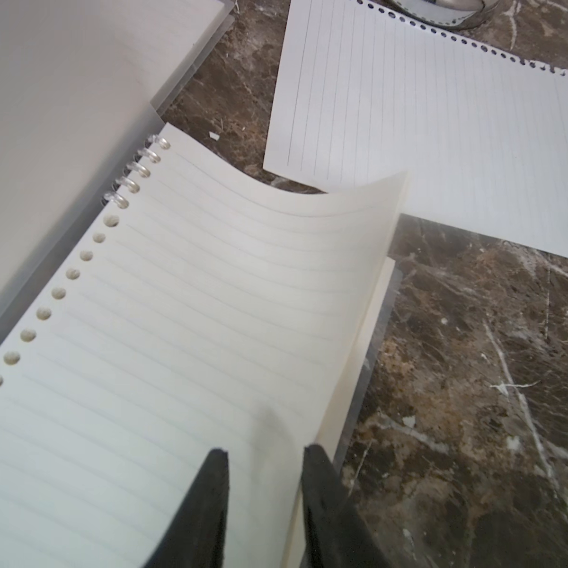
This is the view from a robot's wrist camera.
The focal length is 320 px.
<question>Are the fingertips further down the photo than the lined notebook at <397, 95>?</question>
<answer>yes</answer>
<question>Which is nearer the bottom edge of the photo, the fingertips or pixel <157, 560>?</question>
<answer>pixel <157, 560></answer>
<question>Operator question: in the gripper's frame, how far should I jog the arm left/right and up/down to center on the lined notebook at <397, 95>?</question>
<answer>right: 9.4 centimetres, then up: 9.8 centimetres</answer>
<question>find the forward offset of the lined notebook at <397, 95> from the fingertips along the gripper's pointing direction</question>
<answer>20.0 centimetres</answer>
